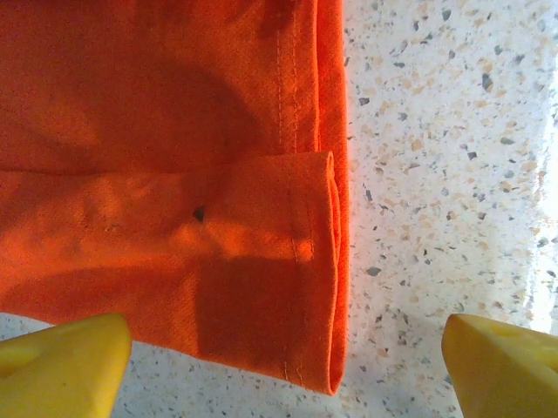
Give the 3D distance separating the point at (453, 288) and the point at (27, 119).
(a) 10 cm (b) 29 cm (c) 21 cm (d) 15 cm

c

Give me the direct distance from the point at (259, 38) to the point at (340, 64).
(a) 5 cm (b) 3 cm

b

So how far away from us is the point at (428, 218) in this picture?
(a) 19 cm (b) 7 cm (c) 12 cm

c

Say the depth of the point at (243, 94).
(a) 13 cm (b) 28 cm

a

